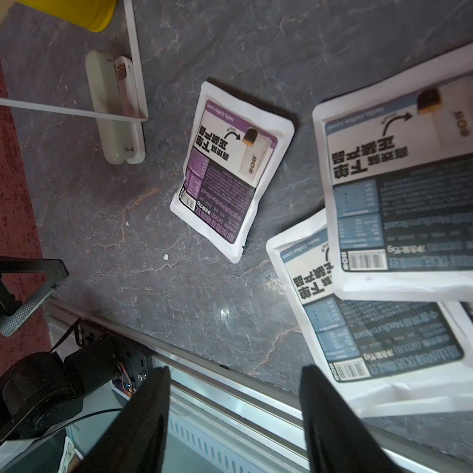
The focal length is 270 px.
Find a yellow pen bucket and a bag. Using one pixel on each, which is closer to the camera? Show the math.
Yellow pen bucket: pixel (84, 17), depth ≈ 28.8 cm
Bag: pixel (240, 140), depth ≈ 21.8 cm
Depths: 21.8 < 28.8
Closer to the camera: bag
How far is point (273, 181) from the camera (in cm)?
22.0
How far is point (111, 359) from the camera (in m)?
0.412
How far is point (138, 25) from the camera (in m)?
0.275
